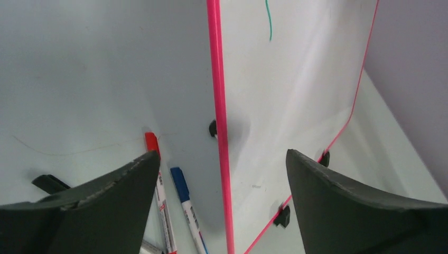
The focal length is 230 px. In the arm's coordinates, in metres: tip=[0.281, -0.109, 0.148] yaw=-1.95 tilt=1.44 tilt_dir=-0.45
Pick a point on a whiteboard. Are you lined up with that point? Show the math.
Whiteboard: at (291, 44)
Spot straight below the gripper: (167, 202)
Gap right in the picture ≈ 0.051 m
Gap up in the picture ≈ 0.104 m
Picture right, in the arm's axes = (cos(yaw), sin(yaw)) = (cos(-1.95), sin(-1.95)) = (-0.370, -0.929)
Picture up, in the arm's axes = (-sin(yaw), cos(yaw)) = (0.929, -0.370)
Move = gap right · picture right + gap up · picture up = 0.051 · (-0.370, -0.929) + 0.104 · (0.929, -0.370) = (0.078, -0.086) m
Target = tip + move = (0.281, -0.109) + (0.078, -0.086) = (0.359, -0.195) m
Distance to move = √(0.078² + (-0.086)²) = 0.116 m
Lined up (within 0.02 m)? 0.116 ≥ 0.02, so no
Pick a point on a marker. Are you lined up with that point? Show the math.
Marker: at (176, 171)
Spot straight below the gripper: (167, 202)
Gap right in the picture ≈ 0.006 m
Gap up in the picture ≈ 0.037 m
Picture right, in the arm's axes = (cos(yaw), sin(yaw)) = (cos(-1.95), sin(-1.95)) = (-0.370, -0.929)
Picture up, in the arm's axes = (-sin(yaw), cos(yaw)) = (0.929, -0.370)
Move = gap right · picture right + gap up · picture up = 0.006 · (-0.370, -0.929) + 0.037 · (0.929, -0.370) = (0.032, -0.019) m
Target = tip + move = (0.281, -0.109) + (0.032, -0.019) = (0.313, -0.128) m
Distance to move = √(0.032² + (-0.019)²) = 0.037 m
Lined up (within 0.02 m)? 0.037 ≥ 0.02, so no
